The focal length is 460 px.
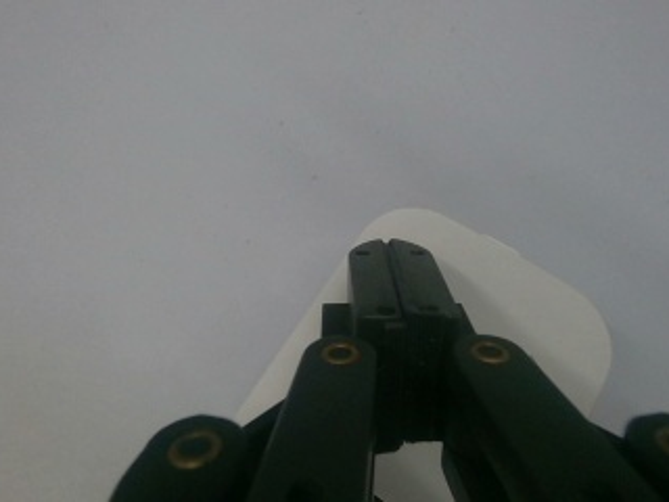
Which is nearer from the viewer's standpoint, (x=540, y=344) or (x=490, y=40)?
(x=540, y=344)

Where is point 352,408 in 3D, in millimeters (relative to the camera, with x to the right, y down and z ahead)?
(2, 20, 56)

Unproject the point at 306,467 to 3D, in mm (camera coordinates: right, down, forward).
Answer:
(-3, 22, 47)

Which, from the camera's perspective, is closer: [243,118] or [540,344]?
[540,344]

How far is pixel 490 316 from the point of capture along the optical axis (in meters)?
0.11

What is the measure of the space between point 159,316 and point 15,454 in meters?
0.06

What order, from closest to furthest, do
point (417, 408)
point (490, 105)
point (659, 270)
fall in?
1. point (417, 408)
2. point (659, 270)
3. point (490, 105)

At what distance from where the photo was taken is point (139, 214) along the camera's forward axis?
0.515 ft

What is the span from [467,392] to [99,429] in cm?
11.8

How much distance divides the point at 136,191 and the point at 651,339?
174mm

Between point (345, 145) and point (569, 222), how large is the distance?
3.16 inches

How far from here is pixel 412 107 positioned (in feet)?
0.55

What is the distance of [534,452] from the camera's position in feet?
0.16

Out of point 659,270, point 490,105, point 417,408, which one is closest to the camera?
point 417,408

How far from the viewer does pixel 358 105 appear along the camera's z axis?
169 mm

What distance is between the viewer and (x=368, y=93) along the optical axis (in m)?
0.17

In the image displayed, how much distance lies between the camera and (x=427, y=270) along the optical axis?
88 mm

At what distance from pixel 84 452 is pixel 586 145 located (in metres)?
0.19

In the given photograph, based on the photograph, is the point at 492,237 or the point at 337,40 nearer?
the point at 492,237

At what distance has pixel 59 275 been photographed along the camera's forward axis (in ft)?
0.49

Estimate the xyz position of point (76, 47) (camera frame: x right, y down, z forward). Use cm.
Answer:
(-10.6, -8.4, 18.5)

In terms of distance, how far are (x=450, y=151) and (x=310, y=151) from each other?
5.0 centimetres

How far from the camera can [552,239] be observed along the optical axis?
148 mm
